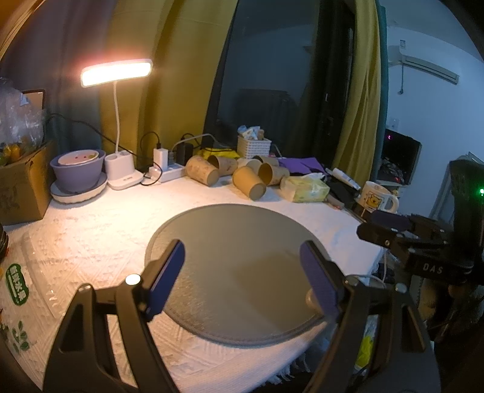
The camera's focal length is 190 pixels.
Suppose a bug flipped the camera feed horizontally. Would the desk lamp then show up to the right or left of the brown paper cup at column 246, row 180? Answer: right
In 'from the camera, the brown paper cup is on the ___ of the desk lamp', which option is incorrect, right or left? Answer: left
